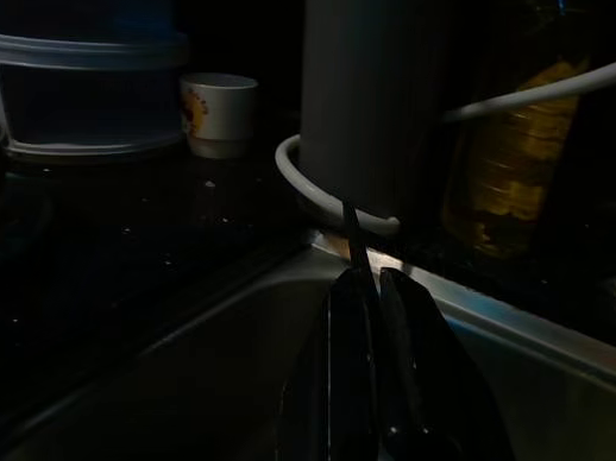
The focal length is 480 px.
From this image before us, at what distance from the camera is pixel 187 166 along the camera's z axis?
0.50 meters

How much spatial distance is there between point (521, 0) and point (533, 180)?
0.13 m

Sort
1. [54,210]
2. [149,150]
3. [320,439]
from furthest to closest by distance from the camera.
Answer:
[149,150] > [54,210] > [320,439]

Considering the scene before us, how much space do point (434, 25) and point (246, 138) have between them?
259 mm

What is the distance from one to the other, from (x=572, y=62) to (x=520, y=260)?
0.508ft

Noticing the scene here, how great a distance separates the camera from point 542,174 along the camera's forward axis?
14.01 inches

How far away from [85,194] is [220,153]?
15.0 centimetres

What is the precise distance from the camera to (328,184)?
0.40 meters

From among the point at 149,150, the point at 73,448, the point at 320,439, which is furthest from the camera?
the point at 149,150

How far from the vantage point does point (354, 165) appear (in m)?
0.38

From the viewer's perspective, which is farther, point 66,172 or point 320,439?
point 66,172

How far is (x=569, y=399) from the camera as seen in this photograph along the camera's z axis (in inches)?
12.72

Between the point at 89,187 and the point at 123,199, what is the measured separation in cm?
4.1

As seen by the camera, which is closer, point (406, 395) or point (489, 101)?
point (406, 395)

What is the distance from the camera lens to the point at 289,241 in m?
0.42

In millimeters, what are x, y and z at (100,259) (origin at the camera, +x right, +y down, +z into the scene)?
(-141, 19, 336)

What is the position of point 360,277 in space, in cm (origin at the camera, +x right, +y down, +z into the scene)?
(1.1, 1.0, 10.0)

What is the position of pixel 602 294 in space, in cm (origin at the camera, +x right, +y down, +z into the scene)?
(21.7, 4.7, 34.7)

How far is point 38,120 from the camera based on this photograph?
47.9 cm

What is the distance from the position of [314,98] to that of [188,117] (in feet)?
0.61

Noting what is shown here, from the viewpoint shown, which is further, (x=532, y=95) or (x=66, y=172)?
(x=66, y=172)

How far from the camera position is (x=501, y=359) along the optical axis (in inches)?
13.59

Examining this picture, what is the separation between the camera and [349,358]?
0.08 metres
